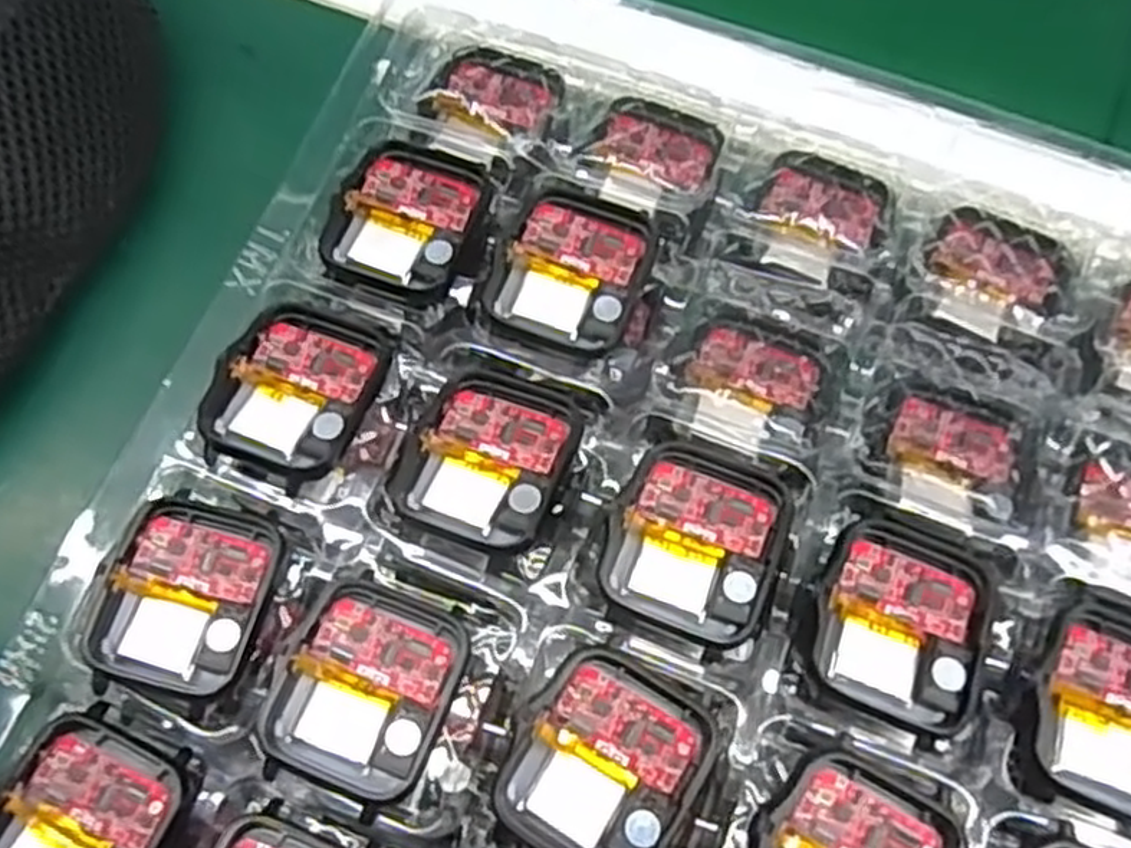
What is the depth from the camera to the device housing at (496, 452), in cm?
23.2
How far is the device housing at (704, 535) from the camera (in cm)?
22.3
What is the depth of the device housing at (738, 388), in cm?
24.5
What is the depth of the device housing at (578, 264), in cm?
24.9
